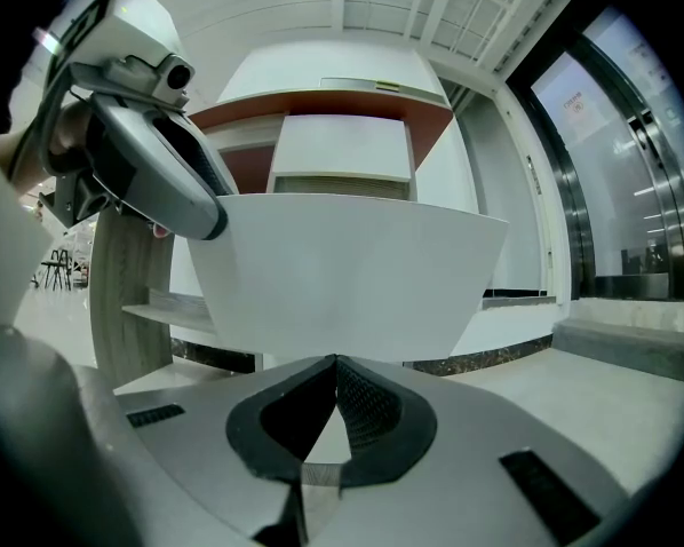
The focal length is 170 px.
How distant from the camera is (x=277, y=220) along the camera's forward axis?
8.0 cm

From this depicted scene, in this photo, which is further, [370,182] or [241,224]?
[370,182]

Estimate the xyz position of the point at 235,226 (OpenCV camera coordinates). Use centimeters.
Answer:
(-5.6, -2.5, 8.0)

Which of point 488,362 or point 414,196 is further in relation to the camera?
point 488,362

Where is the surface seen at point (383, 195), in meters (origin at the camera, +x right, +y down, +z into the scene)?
(0.064, -0.121, 0.247)

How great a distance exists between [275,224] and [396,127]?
283 millimetres

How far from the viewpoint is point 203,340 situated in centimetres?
57.4

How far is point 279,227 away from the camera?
8.2 centimetres

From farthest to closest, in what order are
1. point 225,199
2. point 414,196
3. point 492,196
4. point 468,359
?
point 492,196, point 468,359, point 414,196, point 225,199

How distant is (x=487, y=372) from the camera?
632 mm

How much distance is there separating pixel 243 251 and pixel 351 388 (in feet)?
0.328

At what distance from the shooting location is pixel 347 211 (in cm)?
8.0

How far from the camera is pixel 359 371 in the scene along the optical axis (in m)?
0.087

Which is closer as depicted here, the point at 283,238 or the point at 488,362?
the point at 283,238

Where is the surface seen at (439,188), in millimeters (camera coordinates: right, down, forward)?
(442, -385, 671)

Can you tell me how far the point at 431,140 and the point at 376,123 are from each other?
0.496ft

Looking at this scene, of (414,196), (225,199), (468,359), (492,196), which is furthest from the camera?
(492,196)

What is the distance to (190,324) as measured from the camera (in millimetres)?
330

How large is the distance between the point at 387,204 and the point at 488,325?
3.204ft

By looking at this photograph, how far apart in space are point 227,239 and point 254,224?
1.9 cm

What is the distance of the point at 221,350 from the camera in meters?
0.577

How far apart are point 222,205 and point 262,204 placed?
23 mm

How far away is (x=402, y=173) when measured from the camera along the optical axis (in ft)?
0.714
